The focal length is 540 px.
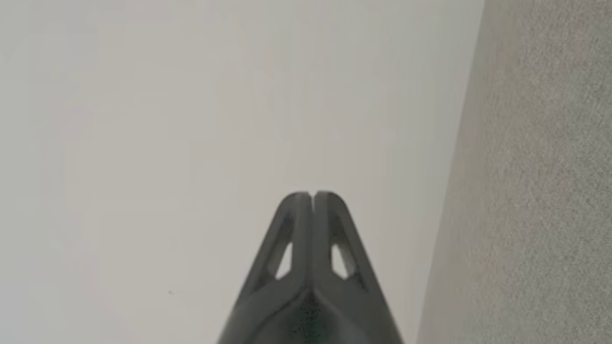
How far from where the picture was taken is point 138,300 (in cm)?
68.3

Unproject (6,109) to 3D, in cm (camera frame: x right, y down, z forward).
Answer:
(-31.4, -6.6, 56.0)

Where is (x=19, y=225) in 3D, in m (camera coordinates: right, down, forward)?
(-0.332, 0.061, 0.623)

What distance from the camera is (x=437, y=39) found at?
608 mm

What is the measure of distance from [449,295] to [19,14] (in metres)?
0.473

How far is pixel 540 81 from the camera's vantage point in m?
0.250

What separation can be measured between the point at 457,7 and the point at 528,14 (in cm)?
34.5

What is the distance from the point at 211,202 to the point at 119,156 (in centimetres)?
11.6

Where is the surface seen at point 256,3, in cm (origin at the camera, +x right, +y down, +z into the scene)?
(-5.3, -18.0, 56.9)

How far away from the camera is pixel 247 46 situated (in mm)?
588

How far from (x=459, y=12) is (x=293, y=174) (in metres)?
0.267

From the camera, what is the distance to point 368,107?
0.637 metres

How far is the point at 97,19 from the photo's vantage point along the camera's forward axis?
0.535 m

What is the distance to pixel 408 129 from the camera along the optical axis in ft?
2.153

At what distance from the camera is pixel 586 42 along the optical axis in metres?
0.213

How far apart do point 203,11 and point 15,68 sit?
0.198 meters

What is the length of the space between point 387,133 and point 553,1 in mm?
415

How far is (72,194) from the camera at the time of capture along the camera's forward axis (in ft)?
2.006
